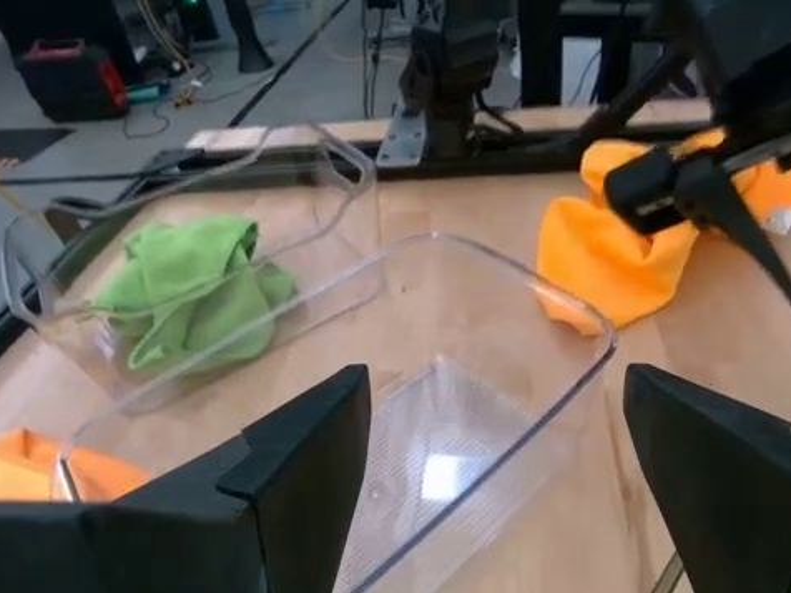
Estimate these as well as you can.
the orange towel located at 615,266 offset from the gripper tips along pointing direction (mm): 308
fingertip plane to the green towel located at 186,281 (mm): 288
sideways move to the orange towel located at 615,266 (mm; count right as positive): 119
side offset from the gripper to the green towel located at 186,281 (mm; count right as positive): -208
